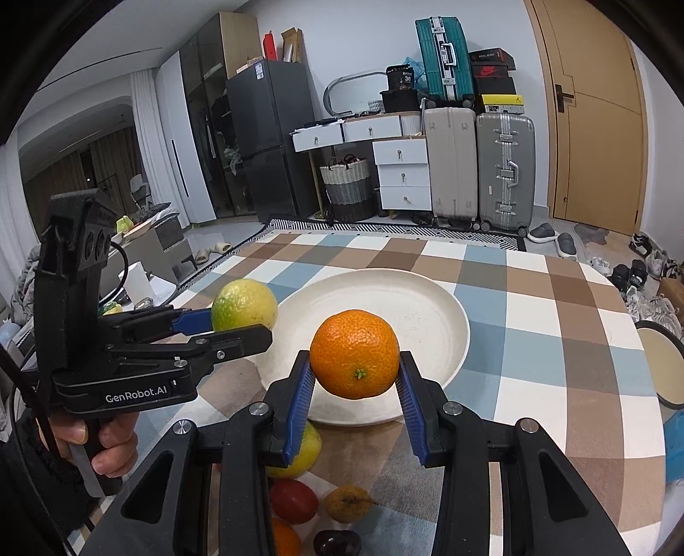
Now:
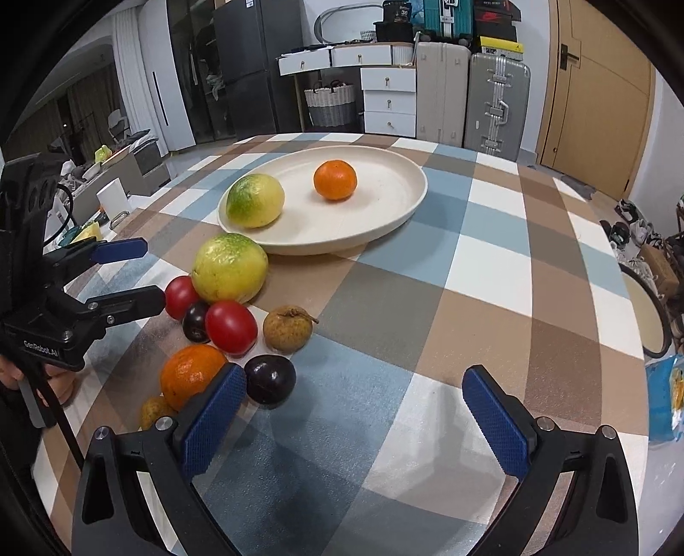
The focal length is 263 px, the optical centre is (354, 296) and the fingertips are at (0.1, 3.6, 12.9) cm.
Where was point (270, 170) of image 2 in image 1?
[304, 298]
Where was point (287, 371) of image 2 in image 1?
[354, 541]
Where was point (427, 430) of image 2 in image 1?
out of view
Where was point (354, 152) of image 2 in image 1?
[387, 275]
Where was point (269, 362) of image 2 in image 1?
[335, 536]
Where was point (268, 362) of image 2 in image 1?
[334, 536]
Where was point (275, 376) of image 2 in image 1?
[347, 550]
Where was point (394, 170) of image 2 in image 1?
[431, 299]
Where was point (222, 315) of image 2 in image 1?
[287, 495]
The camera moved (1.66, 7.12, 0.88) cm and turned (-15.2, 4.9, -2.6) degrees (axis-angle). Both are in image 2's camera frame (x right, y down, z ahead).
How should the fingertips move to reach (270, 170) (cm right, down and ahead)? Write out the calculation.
In image 1: (304, 298)
Lens distortion: too large to triangulate
Depth ≈ 27.4 cm
Right of the camera ≈ -9.9 cm
Down from the camera ≈ -14.9 cm
Offset = (right, down, depth) − fingertips = (-9.9, -14.9, 27.4) − (0.1, 3.6, 12.9) = (-10.0, -18.5, 14.5) cm
Would the fingertips close on that exact spot? no
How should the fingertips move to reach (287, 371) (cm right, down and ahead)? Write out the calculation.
In image 1: (354, 541)
Lens distortion: too large to triangulate
Depth ≈ 11.8 cm
Right of the camera ≈ -3.2 cm
Down from the camera ≈ 3.5 cm
Offset = (right, down, depth) − fingertips = (-3.2, 3.5, 11.8) − (0.1, 3.6, 12.9) = (-3.3, -0.1, -1.1) cm
Would the fingertips close on that exact spot? maybe
